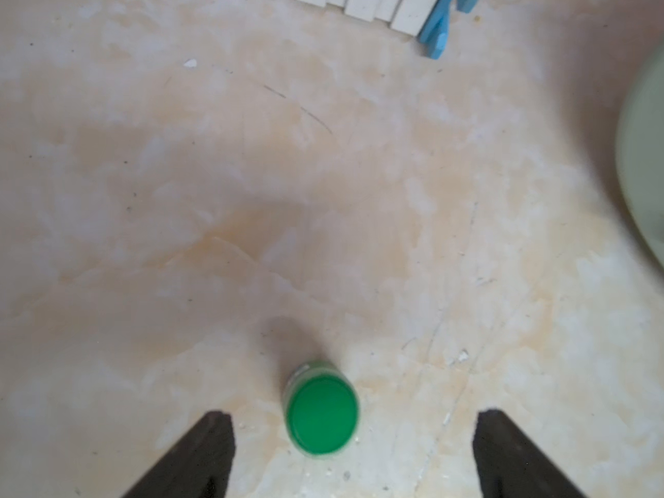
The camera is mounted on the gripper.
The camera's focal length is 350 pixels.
The distance of the surface at [636, 147] from the surface at [67, 438] is about 0.33 m.
Of the surface at [325, 389] and the surface at [636, 147], the one farther from the camera is the surface at [636, 147].
The surface at [67, 438] is at a depth of 0.17 m.
The real-world distance between the surface at [277, 57] and the surface at [146, 111] is approximately 0.08 m.
The surface at [277, 57] appears at a camera distance of 0.21 m.
In this image, the depth of the surface at [464, 150] is roughly 0.22 m.
